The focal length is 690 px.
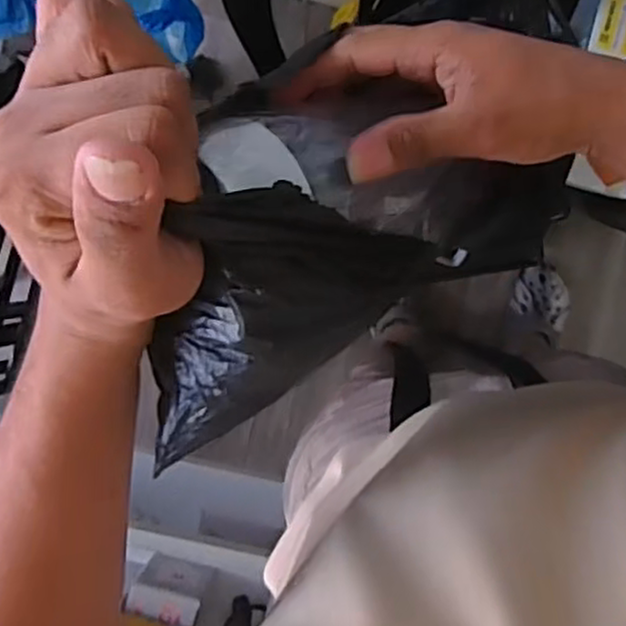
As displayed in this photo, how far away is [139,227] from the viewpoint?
199 millimetres

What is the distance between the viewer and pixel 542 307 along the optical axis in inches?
50.92

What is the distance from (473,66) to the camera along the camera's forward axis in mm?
291

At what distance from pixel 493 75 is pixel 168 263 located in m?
0.163

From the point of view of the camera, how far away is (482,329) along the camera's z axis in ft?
4.407

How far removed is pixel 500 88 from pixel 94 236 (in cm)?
18.1

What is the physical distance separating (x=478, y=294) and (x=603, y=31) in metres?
0.655

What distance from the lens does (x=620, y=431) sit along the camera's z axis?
0.345 meters

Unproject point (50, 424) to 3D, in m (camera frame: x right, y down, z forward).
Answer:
(-0.098, 0.037, 0.300)

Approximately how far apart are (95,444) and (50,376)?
4.0 centimetres

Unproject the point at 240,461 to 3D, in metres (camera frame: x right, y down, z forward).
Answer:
(-0.119, 0.251, 1.391)

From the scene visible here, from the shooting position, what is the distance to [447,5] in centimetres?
34.9

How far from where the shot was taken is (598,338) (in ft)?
4.543

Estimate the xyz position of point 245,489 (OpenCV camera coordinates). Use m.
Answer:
(-0.108, 0.296, 1.379)

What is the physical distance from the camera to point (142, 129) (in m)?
0.202

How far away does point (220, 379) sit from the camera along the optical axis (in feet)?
0.985
